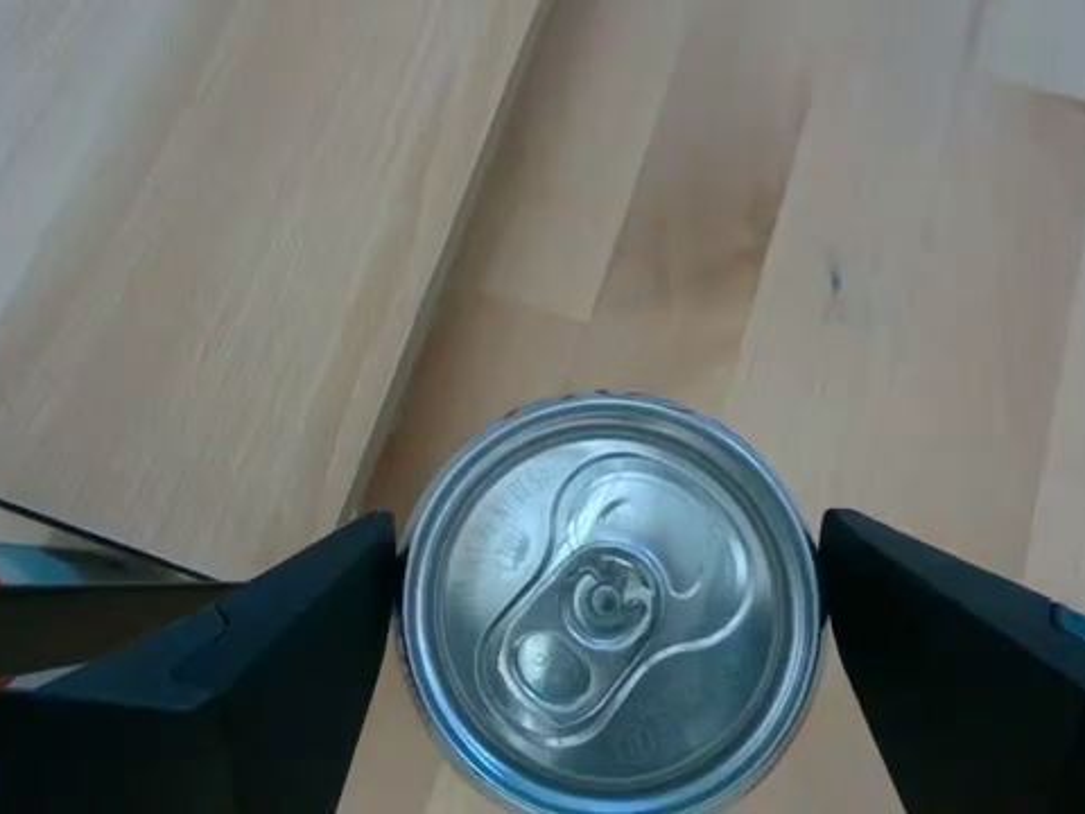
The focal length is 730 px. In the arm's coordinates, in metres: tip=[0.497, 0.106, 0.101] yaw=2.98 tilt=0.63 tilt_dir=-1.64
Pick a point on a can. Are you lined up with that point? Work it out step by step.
Can: at (606, 600)
Where the gripper would land if lowered straight down: (596, 542)
Offset right in the picture ≈ 0.001 m
Offset up in the picture ≈ -0.008 m
Picture right, in the arm's axes = (cos(yaw), sin(yaw)) = (cos(2.98), sin(2.98)) = (-0.987, 0.161)
Picture up, in the arm's axes = (-sin(yaw), cos(yaw)) = (-0.161, -0.987)
Move = offset right * picture right + offset up * picture up = 0.001 * (-0.987, 0.161) + (-0.008) * (-0.161, -0.987) = (0.000, 0.008) m
Goal = tip + move = (0.497, 0.106) + (0.000, 0.008) = (0.497, 0.114) m
Length of the move = sqrt(0.000^2 + 0.008^2) = 0.008 m
Lined up (within 0.02 m)? 0.008 < 0.02, so yes
